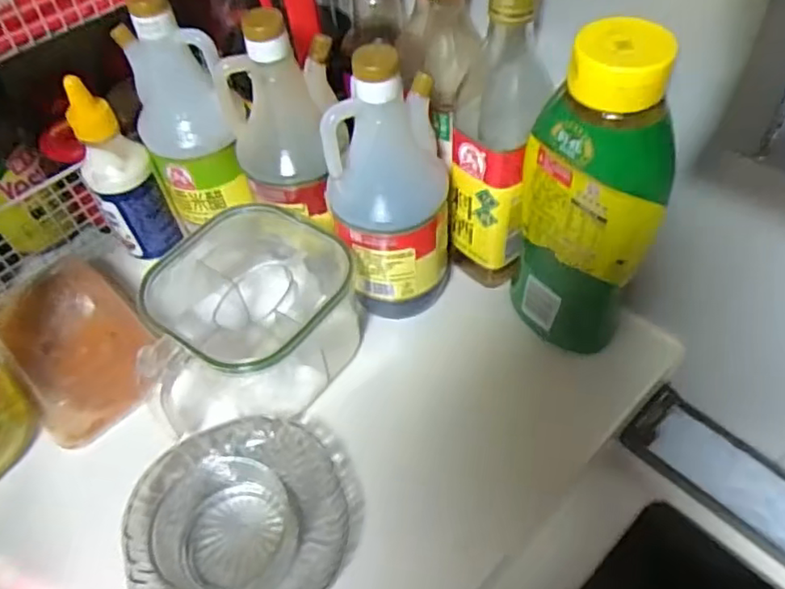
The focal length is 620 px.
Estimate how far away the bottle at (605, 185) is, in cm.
40.9
